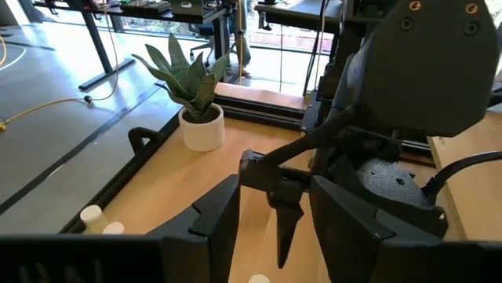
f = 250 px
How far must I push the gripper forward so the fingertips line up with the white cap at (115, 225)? 0.21 m
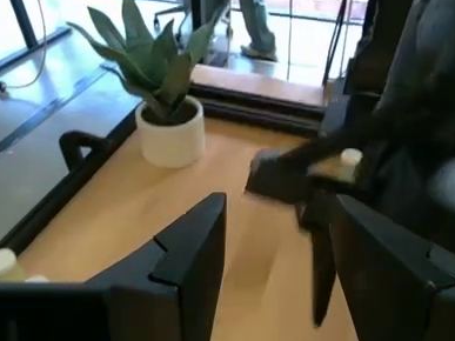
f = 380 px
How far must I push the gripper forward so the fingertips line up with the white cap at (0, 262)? 0.22 m
